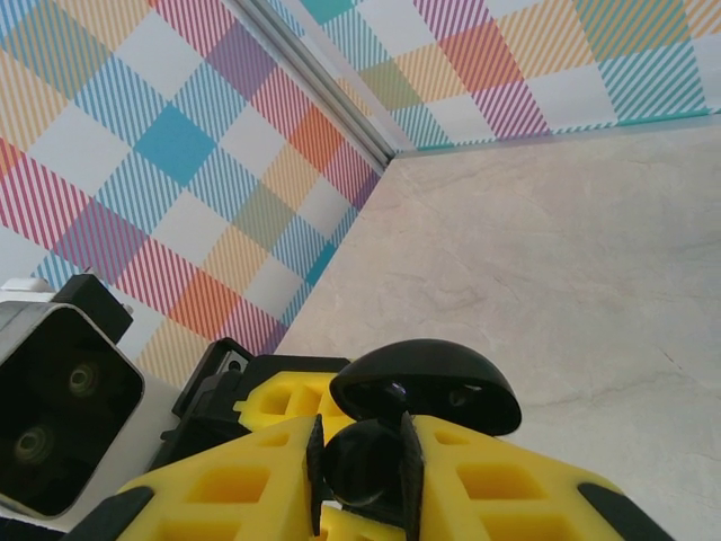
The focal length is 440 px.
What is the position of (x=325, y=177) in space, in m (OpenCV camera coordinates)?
(-0.055, -0.174, 0.815)

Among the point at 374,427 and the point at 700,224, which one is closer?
the point at 374,427

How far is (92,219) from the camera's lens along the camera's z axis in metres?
0.593

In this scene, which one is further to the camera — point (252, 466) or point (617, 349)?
point (617, 349)

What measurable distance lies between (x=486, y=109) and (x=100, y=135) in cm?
53.4

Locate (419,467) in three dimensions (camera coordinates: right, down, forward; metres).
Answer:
(0.010, 0.031, 0.070)

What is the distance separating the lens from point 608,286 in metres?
0.419

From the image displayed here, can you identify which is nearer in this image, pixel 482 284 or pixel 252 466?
pixel 252 466

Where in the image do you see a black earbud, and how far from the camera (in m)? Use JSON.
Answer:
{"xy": [361, 462], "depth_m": 0.085}

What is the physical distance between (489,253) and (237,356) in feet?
1.396

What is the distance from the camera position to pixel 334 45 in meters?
0.689

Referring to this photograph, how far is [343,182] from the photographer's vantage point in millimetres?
839

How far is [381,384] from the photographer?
0.107 m

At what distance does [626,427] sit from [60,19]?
75.3 cm

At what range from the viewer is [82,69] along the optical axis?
566mm

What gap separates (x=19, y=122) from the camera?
534 mm

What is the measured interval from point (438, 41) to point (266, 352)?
0.556 meters

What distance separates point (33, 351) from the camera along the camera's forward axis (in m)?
0.104
